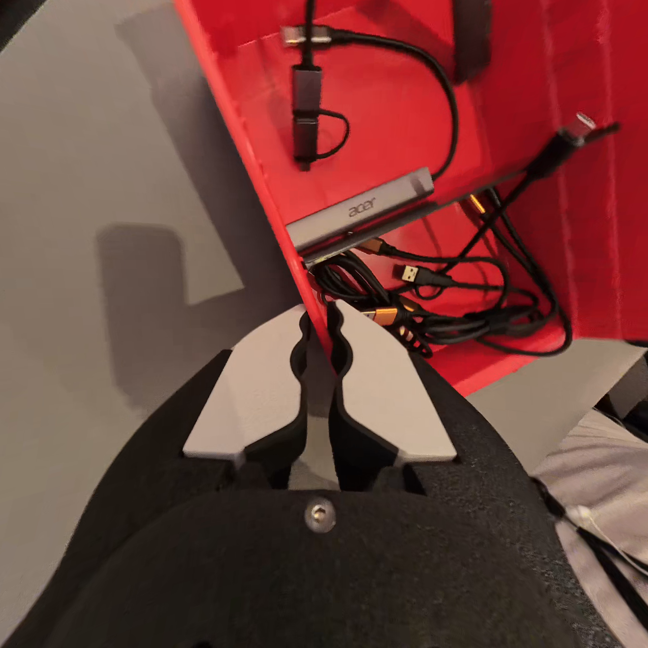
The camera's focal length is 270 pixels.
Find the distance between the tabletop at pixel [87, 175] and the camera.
Roughly 16.9 centimeters.
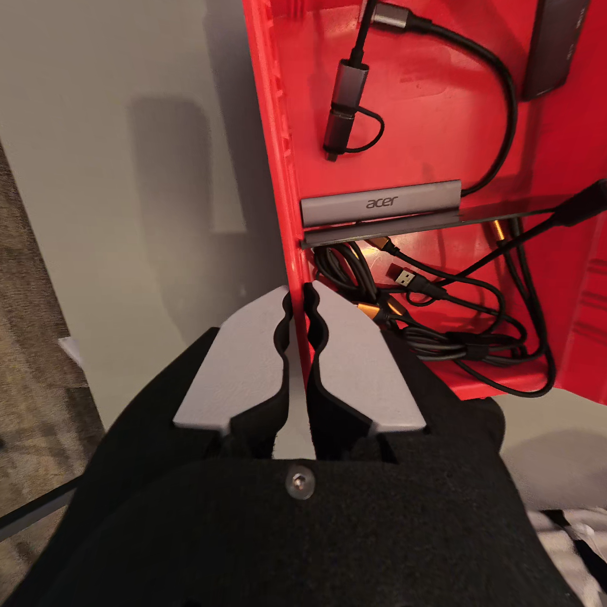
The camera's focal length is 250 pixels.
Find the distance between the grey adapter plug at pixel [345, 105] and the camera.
Roughly 15.5 centimeters.
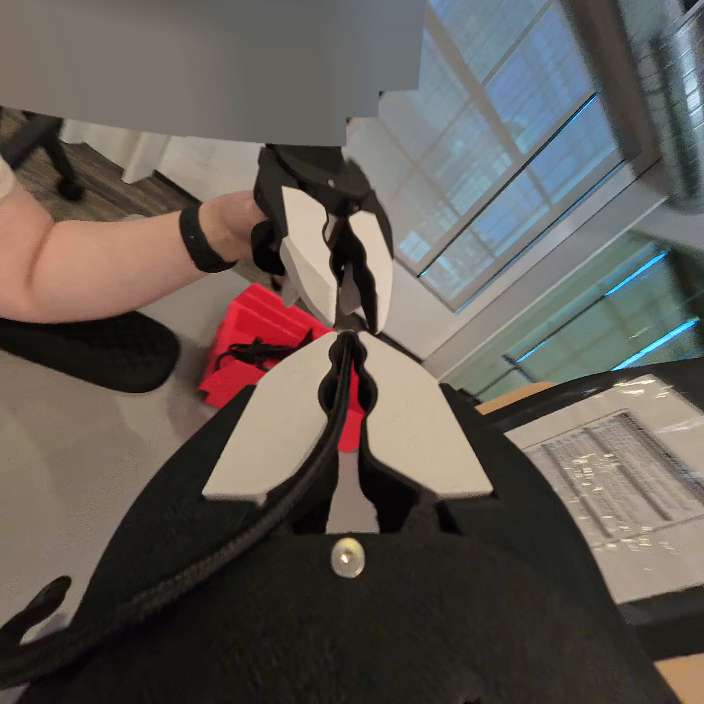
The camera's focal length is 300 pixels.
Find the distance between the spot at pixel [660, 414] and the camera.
Roughly 36.4 centimeters.
